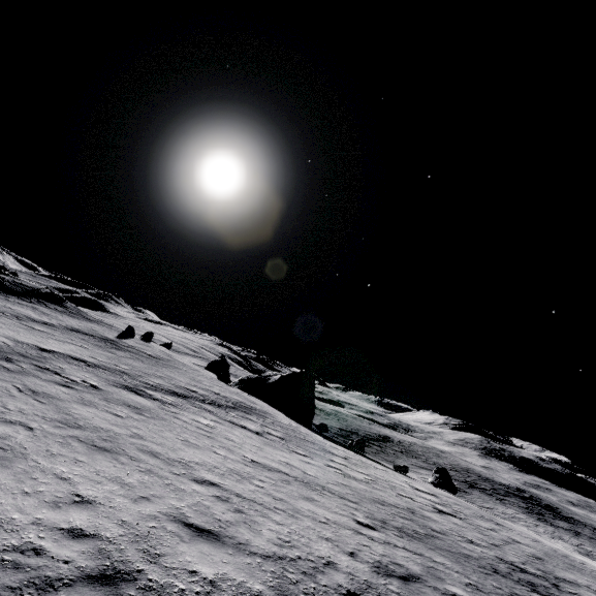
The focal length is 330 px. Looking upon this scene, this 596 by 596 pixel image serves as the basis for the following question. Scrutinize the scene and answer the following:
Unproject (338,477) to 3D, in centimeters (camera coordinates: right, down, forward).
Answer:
(195, 884, 1634)

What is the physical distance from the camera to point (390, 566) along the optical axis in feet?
30.5

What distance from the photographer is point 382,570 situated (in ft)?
29.2

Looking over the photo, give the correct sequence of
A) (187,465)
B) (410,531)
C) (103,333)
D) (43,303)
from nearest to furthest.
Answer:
(187,465) → (410,531) → (103,333) → (43,303)

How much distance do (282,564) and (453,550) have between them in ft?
28.8

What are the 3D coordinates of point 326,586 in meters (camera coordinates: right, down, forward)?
(0.61, 6.24, 7.22)

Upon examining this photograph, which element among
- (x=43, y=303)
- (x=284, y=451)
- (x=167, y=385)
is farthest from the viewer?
(x=43, y=303)

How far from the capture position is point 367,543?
33.3 ft

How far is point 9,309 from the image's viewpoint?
29.9 m

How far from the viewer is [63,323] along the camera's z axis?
109 ft

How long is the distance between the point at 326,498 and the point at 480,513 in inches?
547

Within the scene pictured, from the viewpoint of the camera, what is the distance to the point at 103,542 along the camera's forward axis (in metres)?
5.83

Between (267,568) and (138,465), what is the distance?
15.2 ft

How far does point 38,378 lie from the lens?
534 inches

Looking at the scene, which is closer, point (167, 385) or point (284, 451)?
point (284, 451)

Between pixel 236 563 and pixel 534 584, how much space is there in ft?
40.1

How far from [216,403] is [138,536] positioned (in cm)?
1750

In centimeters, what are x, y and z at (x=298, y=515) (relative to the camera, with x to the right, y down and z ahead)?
(-1, 670, 1020)

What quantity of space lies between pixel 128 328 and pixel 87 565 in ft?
140

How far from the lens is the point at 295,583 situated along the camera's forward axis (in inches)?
271

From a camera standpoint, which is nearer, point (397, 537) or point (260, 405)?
point (397, 537)

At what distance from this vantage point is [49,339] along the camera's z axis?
76.2 feet

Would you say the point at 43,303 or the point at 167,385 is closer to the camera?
the point at 167,385
